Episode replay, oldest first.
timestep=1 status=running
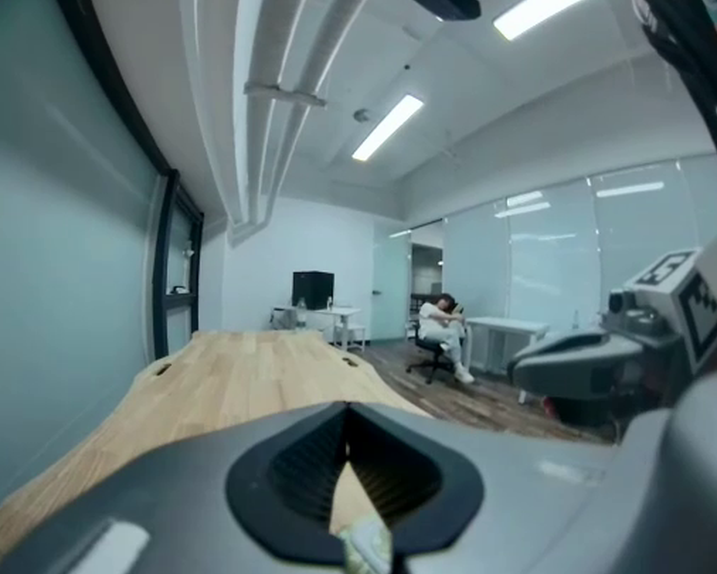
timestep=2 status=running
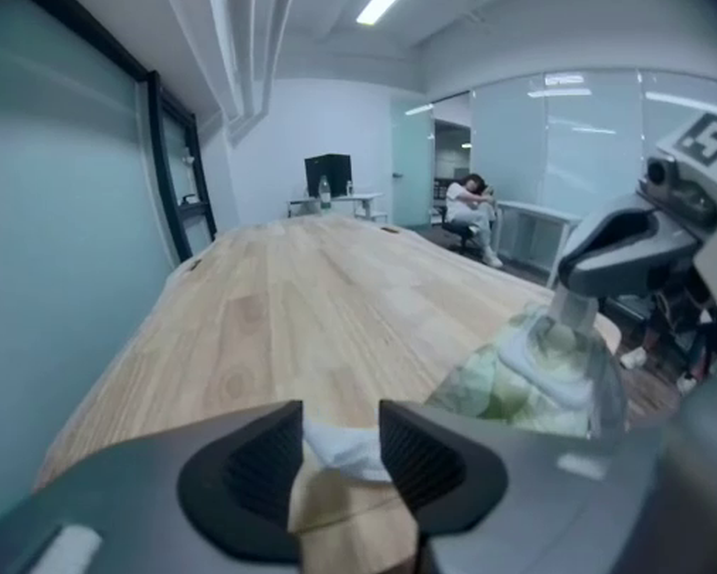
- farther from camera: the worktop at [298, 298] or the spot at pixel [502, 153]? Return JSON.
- {"answer": "spot at pixel [502, 153]"}
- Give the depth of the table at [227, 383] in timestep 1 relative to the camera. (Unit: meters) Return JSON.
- {"answer_m": 0.5}
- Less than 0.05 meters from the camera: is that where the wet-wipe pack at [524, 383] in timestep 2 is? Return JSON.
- {"answer": false}
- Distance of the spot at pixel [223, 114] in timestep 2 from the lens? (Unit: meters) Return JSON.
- {"answer_m": 1.5}
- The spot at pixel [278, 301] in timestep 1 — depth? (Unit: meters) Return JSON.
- {"answer_m": 3.3}
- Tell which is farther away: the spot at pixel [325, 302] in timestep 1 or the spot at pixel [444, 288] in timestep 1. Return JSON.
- {"answer": "spot at pixel [444, 288] in timestep 1"}
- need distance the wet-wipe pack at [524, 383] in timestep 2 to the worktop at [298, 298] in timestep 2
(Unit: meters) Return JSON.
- {"answer_m": 0.3}
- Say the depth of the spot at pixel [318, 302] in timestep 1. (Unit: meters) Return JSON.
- {"answer_m": 2.7}
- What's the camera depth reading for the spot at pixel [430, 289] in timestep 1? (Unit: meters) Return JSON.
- {"answer_m": 4.5}
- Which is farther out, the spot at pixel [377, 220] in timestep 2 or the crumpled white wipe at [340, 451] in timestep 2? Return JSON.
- {"answer": "spot at pixel [377, 220] in timestep 2"}
